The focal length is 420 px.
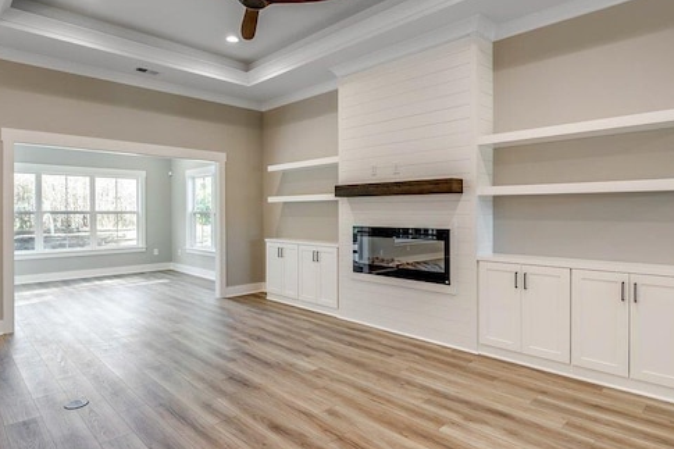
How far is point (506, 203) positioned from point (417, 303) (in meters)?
1.34

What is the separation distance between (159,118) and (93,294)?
3.13 m

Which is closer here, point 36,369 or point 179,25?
point 36,369

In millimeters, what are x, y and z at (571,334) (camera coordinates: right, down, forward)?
(1842, 858, 3352)

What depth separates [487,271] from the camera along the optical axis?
385 cm

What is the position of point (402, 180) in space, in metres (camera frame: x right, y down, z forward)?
(0.70, -0.48, 4.54)

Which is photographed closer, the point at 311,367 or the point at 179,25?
the point at 311,367

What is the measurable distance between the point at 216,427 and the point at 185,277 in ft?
20.9

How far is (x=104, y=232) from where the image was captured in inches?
351

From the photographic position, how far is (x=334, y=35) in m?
4.59

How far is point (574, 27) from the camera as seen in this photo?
11.7ft

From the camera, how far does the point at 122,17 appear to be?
175 inches

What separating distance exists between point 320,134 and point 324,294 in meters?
2.23

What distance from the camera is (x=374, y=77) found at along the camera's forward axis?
4793mm

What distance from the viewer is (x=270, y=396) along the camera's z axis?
3.06 meters

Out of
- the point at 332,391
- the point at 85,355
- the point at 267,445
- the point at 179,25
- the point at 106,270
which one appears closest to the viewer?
the point at 267,445

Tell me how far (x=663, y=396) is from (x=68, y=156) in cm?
951

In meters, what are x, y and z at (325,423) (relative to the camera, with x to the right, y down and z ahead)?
(-0.07, 1.24, 2.69)

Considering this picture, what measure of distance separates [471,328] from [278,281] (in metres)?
3.07

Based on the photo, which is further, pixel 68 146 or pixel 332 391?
pixel 68 146

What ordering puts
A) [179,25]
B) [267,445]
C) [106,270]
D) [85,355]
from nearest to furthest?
[267,445] → [85,355] → [179,25] → [106,270]

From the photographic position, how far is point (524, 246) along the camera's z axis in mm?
3912

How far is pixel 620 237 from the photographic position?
3369 mm
